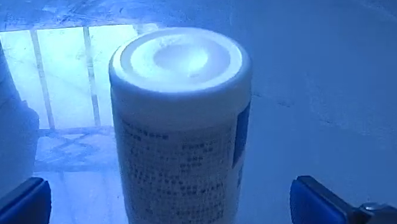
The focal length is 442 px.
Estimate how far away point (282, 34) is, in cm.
36.1
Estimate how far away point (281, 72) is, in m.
0.31
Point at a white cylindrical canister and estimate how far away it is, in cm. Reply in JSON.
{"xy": [180, 148], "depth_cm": 13.5}
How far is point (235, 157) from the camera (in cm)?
14.7
